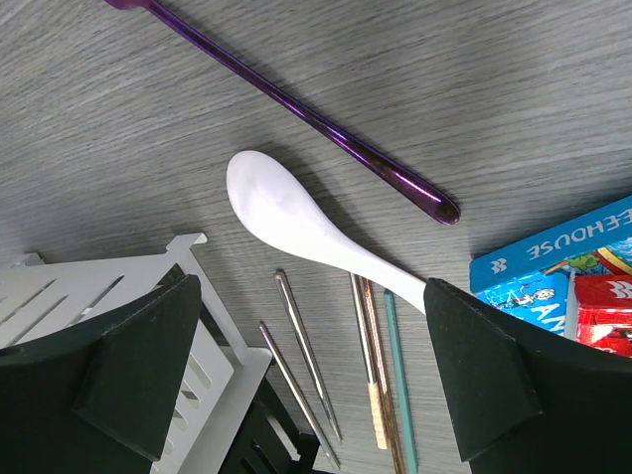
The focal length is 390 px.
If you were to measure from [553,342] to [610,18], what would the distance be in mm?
97

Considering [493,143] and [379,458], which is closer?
[493,143]

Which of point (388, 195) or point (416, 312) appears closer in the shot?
point (388, 195)

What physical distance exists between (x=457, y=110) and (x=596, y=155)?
0.164ft

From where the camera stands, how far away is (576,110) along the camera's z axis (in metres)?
0.127

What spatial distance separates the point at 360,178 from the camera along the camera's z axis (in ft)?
0.554

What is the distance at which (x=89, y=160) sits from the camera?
0.709 feet

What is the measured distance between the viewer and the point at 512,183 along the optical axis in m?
0.148

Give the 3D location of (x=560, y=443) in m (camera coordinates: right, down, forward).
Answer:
(0.043, 0.037, 0.068)

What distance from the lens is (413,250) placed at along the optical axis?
182 mm

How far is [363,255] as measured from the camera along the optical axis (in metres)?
0.181

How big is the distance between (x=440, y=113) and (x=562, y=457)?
0.367 feet

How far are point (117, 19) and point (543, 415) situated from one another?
197 millimetres

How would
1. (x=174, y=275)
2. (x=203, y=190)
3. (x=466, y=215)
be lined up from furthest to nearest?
(x=174, y=275) → (x=203, y=190) → (x=466, y=215)

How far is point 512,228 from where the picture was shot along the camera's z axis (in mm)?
159

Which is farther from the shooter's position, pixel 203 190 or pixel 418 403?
pixel 418 403

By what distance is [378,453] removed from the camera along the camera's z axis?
0.309 m

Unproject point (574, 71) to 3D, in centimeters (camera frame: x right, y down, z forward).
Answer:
(8.2, -5.2, 12.1)

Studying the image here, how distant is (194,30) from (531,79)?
0.406 feet

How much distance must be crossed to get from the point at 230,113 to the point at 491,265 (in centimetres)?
12.9

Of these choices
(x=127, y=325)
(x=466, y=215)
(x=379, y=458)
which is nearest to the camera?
(x=127, y=325)

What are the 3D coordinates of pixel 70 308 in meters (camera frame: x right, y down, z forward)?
(-0.125, 0.036, 0.196)

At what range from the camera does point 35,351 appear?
0.074 metres
